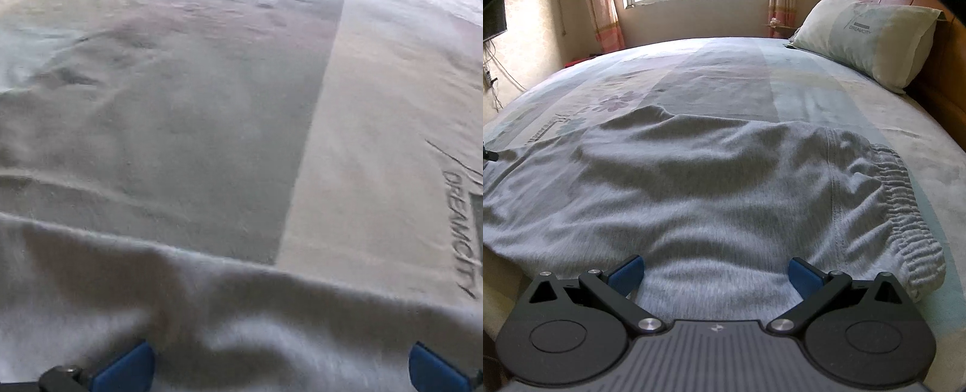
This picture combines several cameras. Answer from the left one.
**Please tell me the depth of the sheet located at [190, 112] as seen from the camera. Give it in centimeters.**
26.3cm

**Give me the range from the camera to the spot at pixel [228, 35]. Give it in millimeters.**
356mm

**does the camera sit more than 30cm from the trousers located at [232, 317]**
no

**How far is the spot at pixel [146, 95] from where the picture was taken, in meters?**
0.274m

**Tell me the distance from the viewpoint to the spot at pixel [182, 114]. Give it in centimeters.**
26.0cm

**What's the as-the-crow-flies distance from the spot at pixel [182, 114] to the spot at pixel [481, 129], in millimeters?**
247mm

